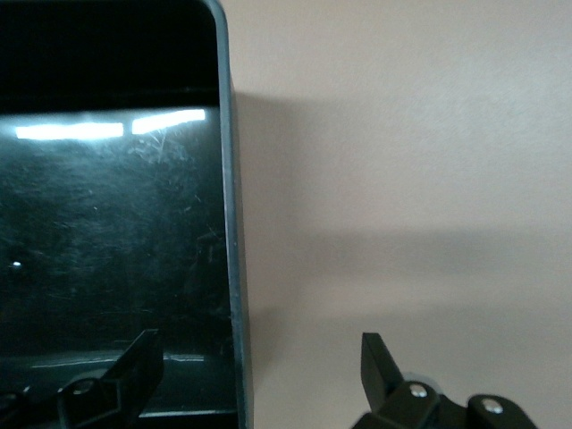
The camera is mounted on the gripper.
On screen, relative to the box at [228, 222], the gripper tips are lower.
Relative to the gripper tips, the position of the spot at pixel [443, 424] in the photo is lower.
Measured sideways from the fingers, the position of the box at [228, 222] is 0.4 in left.
